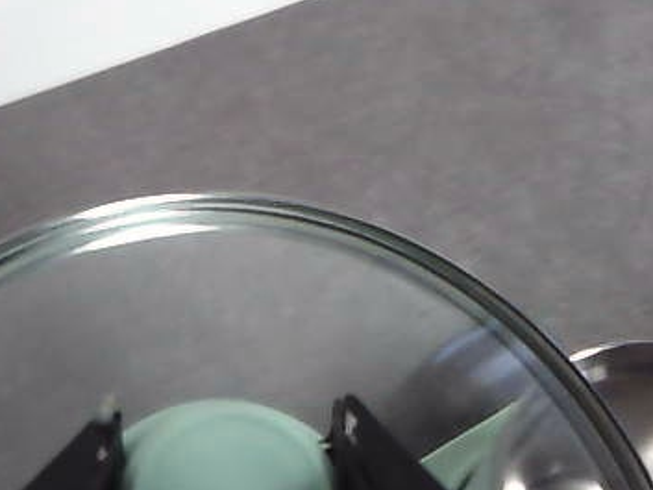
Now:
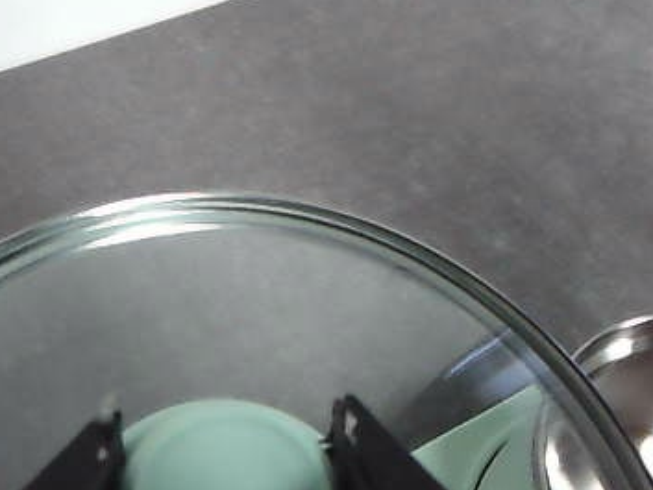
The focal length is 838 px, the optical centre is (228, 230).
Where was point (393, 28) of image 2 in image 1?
[350, 63]
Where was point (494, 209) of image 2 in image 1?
[456, 239]
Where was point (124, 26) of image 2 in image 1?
[83, 70]
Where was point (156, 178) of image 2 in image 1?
hidden
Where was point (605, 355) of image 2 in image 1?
hidden
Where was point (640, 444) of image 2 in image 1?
hidden
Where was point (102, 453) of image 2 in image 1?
on the gripper
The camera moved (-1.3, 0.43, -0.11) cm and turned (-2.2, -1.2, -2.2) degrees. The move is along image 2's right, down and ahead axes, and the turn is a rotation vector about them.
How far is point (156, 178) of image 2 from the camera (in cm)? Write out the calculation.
Same point in image 1: hidden, so can't triangulate
Depth ≈ 54.2 cm
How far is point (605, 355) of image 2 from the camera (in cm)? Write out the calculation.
Same point in image 1: hidden, so can't triangulate
Depth ≈ 32.9 cm
